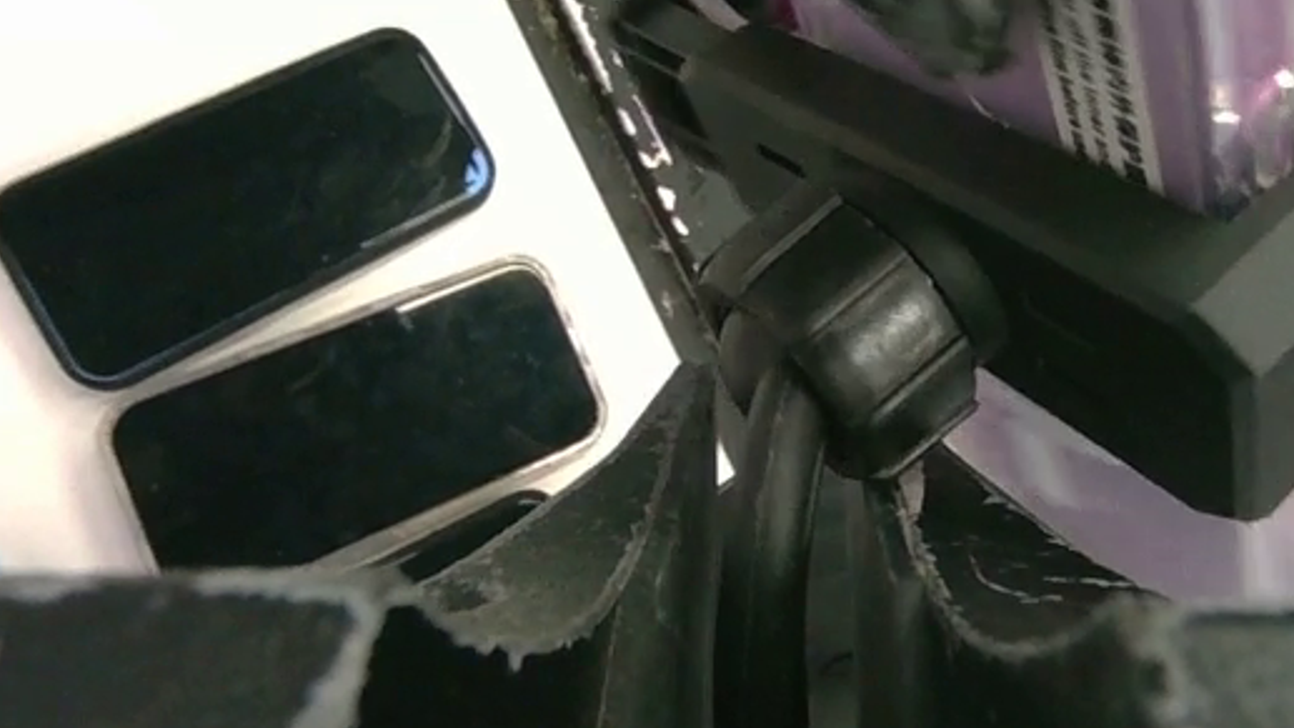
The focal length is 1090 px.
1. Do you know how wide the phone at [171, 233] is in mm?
Just about 75 millimeters.
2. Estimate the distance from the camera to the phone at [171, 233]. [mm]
The depth is 355 millimeters.
